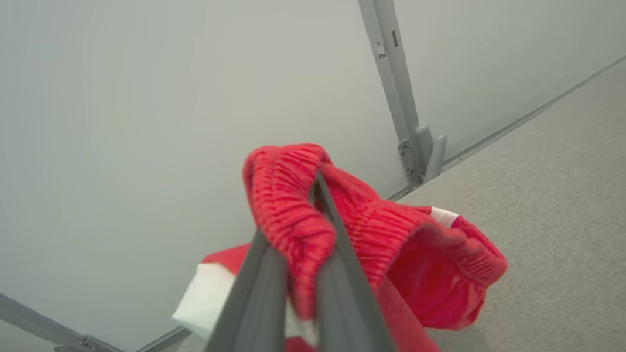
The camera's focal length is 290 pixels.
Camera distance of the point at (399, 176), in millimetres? 751 mm.
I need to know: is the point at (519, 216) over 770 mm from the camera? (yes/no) No.
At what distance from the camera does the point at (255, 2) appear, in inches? 16.7 in.
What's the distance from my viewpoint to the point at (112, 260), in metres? 0.539 m.
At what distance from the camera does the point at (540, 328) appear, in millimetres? 262 mm.
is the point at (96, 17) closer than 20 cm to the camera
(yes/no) No.
